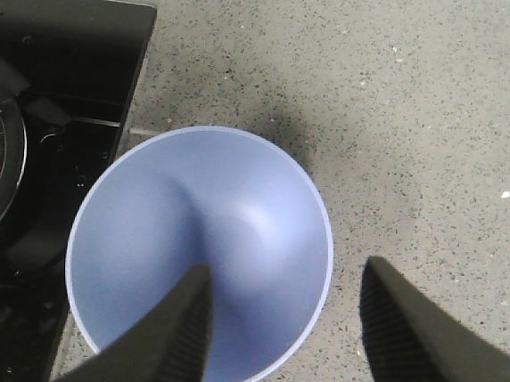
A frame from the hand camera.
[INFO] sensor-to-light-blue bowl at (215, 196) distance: 311 millimeters.
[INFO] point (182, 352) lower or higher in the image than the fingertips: Lower.
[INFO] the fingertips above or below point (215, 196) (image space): Below.
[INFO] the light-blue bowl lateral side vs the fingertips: Left.
